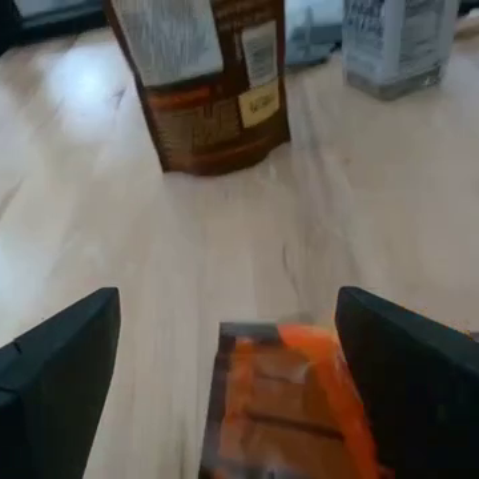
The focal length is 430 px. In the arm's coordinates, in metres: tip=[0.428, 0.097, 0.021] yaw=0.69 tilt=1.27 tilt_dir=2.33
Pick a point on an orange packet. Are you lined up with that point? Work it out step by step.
Orange packet: pixel (301, 398)
Spot straight below the gripper: (251, 382)
Gap right in the picture ≈ 0.013 m
Gap up in the picture ≈ -0.016 m
Picture right, in the arm's axes = (cos(yaw), sin(yaw)) = (cos(0.69), sin(0.69)) = (0.771, 0.637)
Picture up, in the arm's axes = (-sin(yaw), cos(yaw)) = (-0.637, 0.771)
Move = gap right · picture right + gap up · picture up = 0.013 · (0.771, 0.637) + (-0.016) · (-0.637, 0.771) = (0.020, -0.004) m
New position = tip + move = (0.428, 0.097) + (0.020, -0.004) = (0.448, 0.093) m
Distance to move = √(0.020² + (-0.004)²) = 0.02040 m
Lined up (within 0.02 m)? 0.02040 ≥ 0.02, so no
